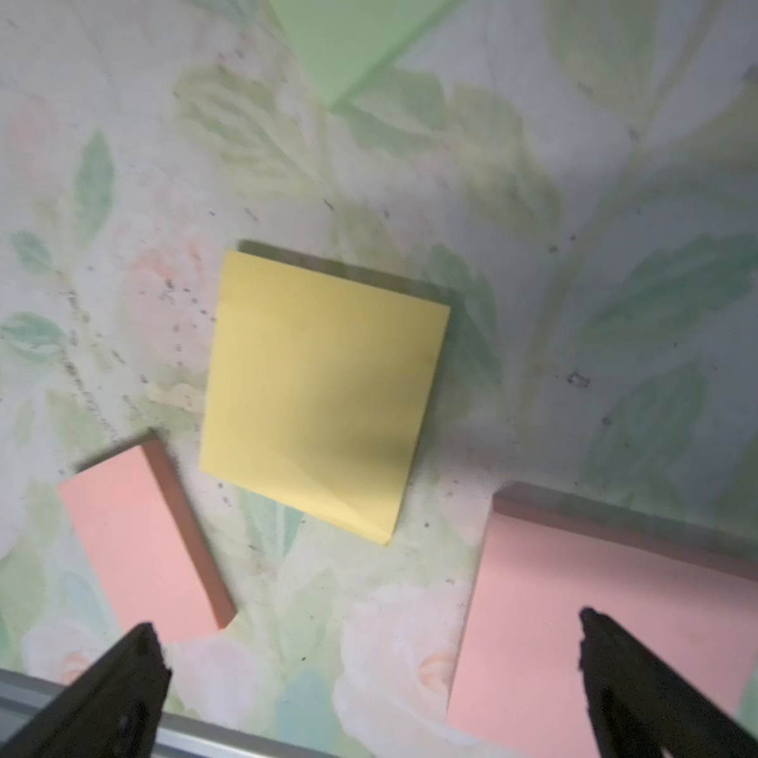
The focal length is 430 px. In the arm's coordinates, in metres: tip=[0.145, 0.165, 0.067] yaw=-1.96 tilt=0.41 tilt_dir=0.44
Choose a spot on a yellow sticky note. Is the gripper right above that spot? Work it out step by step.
Yellow sticky note: at (326, 345)
Spot straight below the gripper: (414, 515)
Offset right in the picture ≈ -0.029 m
Offset up in the picture ≈ 0.055 m
Picture right, in the arm's axes = (cos(yaw), sin(yaw)) = (cos(-1.96), sin(-1.96)) = (-0.379, -0.925)
Picture up, in the arm's axes = (-sin(yaw), cos(yaw)) = (0.925, -0.379)
Move = offset right × picture right + offset up × picture up = -0.029 × (-0.379, -0.925) + 0.055 × (0.925, -0.379) = (0.062, 0.006) m
Target = tip + move = (0.145, 0.165) + (0.062, 0.006) = (0.207, 0.171) m
Length of the move = √(0.062² + 0.006²) = 0.062 m
Lined up (within 0.02 m)? 0.062 ≥ 0.02, so no
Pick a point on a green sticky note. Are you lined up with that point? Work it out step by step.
Green sticky note: at (343, 35)
Spot straight below the gripper: (414, 515)
Offset right in the picture ≈ -0.026 m
Offset up in the picture ≈ 0.142 m
Picture right, in the arm's axes = (cos(yaw), sin(yaw)) = (cos(-1.96), sin(-1.96)) = (-0.379, -0.925)
Picture up, in the arm's axes = (-sin(yaw), cos(yaw)) = (0.925, -0.379)
Move = offset right × picture right + offset up × picture up = -0.026 × (-0.379, -0.925) + 0.142 × (0.925, -0.379) = (0.141, -0.030) m
Target = tip + move = (0.145, 0.165) + (0.141, -0.030) = (0.286, 0.135) m
Length of the move = √(0.141² + (-0.030)²) = 0.144 m
Lined up (within 0.02 m)? 0.144 ≥ 0.02, so no
